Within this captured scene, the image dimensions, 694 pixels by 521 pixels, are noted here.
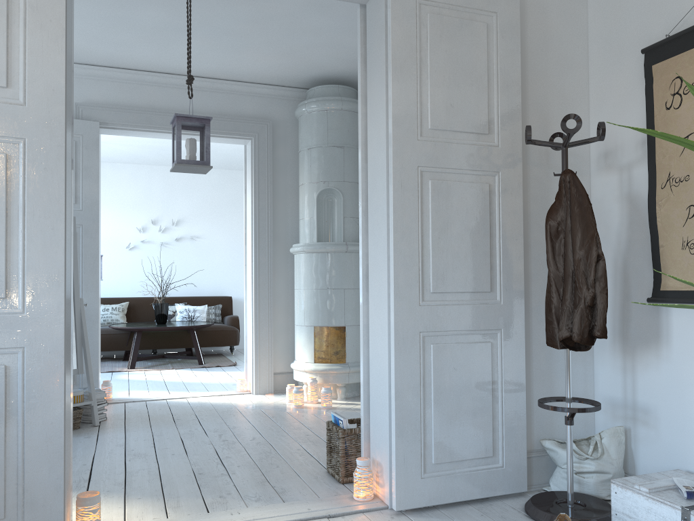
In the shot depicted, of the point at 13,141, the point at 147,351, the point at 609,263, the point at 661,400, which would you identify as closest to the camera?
the point at 13,141

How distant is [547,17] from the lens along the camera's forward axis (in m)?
2.97

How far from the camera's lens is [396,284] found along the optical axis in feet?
8.39

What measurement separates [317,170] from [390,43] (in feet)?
8.76

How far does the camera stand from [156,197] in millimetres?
9026

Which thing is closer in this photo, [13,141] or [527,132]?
[13,141]

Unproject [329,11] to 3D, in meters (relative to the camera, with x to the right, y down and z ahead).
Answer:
(-0.12, -1.74, 4.03)

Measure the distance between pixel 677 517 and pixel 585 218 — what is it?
1136 millimetres

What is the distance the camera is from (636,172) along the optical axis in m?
2.77

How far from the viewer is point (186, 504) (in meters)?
2.69

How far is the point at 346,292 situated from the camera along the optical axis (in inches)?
202

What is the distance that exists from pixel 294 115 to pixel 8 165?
3833 millimetres

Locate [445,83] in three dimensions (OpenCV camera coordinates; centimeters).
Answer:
(44, -83, 267)

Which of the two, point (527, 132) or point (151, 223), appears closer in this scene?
point (527, 132)

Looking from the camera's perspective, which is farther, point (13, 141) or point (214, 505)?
point (214, 505)

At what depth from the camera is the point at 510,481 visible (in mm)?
2731

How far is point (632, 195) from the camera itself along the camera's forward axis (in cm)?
279

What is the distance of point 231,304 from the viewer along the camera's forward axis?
30.0ft

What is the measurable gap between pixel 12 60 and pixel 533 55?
7.42 feet

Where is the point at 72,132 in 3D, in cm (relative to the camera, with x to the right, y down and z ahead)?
(-113, -57, 246)

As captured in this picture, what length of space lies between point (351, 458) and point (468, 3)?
2214 mm

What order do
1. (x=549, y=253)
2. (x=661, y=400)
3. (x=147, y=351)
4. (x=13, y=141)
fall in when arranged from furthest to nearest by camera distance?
(x=147, y=351) → (x=661, y=400) → (x=549, y=253) → (x=13, y=141)

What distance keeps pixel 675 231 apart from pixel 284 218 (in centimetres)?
366
